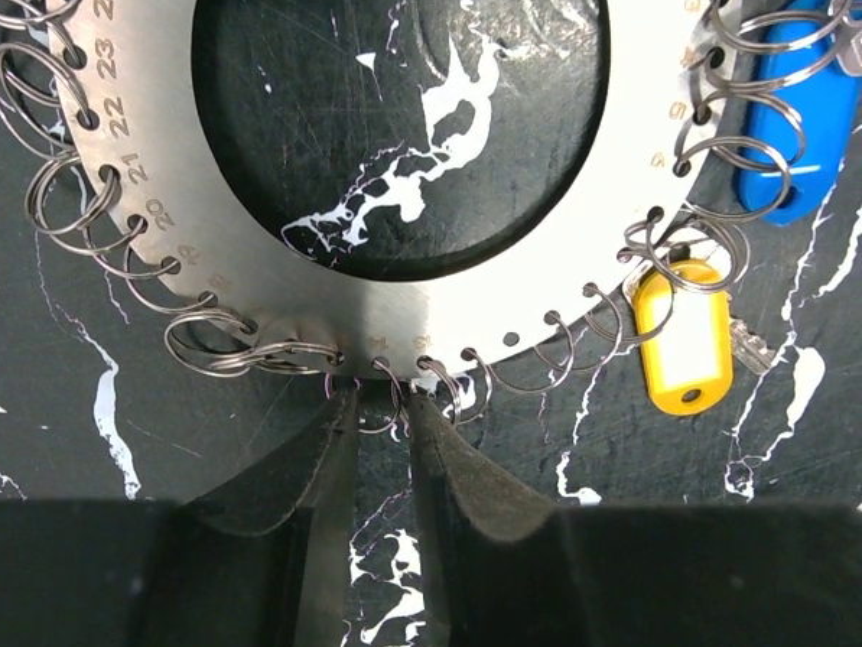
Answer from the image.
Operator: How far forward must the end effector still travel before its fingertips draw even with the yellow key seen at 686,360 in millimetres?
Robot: 10 mm
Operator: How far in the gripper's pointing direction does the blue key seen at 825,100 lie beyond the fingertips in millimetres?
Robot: 35 mm
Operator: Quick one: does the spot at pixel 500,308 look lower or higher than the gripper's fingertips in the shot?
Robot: higher
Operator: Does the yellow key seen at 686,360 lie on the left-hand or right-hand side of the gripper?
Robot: right
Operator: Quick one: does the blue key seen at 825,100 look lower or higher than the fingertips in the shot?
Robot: higher
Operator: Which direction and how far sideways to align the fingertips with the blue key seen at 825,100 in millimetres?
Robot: right by 96 mm
